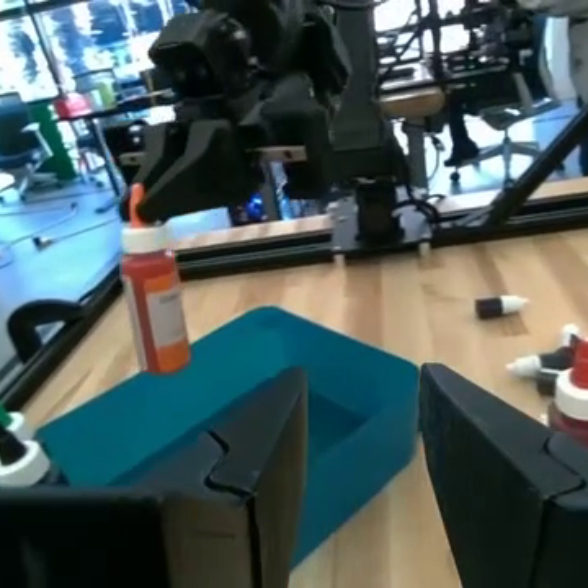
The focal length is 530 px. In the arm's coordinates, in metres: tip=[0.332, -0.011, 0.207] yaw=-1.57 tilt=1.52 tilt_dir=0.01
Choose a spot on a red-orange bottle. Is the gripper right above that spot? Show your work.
Red-orange bottle: pixel (155, 302)
Where the gripper would land: below the picture
Offset right in the picture ≈ -0.121 m
Offset up in the picture ≈ 0.207 m
Picture right, in the arm's axes = (cos(yaw), sin(yaw)) = (cos(-1.57), sin(-1.57)) = (0.001, -1.000)
Picture up, in the arm's axes = (-sin(yaw), cos(yaw)) = (1.000, 0.001)
Move = offset right × picture right + offset up × picture up = -0.121 × (0.001, -1.000) + 0.207 × (1.000, 0.001) = (0.207, 0.121) m
Goal = tip + move = (0.332, -0.011) + (0.207, 0.121) = (0.539, 0.110) m
Distance to move = √(0.207² + 0.121²) = 0.240 m
Lined up (within 0.02 m)? 0.240 ≥ 0.02, so no
